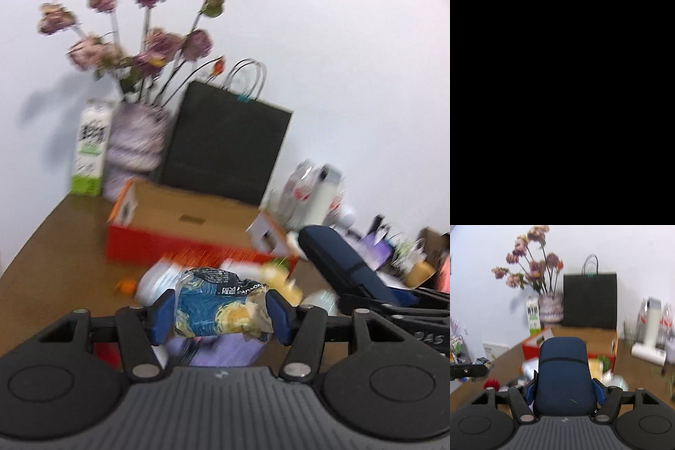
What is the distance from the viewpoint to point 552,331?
0.657 metres

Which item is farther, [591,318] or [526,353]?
[591,318]

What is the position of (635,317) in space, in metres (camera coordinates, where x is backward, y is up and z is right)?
(-0.590, 0.113, 0.375)

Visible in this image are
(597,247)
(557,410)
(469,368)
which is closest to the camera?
(557,410)

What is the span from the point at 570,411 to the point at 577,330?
52.8 cm

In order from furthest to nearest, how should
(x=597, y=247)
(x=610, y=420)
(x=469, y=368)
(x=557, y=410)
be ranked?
(x=597, y=247)
(x=469, y=368)
(x=557, y=410)
(x=610, y=420)

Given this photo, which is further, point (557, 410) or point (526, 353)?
point (526, 353)

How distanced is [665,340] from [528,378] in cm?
67.6

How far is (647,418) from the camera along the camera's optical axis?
0.141 feet

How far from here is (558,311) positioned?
639mm

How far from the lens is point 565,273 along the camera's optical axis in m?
0.656

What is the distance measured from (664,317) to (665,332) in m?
0.079

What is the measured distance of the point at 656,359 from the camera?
0.386 metres

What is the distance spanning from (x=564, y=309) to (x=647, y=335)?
1.316 ft

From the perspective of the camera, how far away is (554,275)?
0.680m

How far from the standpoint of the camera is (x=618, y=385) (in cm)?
24.0

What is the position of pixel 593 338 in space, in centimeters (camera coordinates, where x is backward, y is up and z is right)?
(-58.3, -0.3, 14.4)

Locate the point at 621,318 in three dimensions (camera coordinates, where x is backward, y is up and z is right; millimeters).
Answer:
(-622, 103, 308)

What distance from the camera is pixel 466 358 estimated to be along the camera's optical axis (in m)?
1.479

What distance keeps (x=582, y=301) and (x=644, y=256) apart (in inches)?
16.66

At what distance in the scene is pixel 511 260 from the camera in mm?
525

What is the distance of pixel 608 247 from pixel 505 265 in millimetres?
715

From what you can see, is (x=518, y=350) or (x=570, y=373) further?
(x=518, y=350)
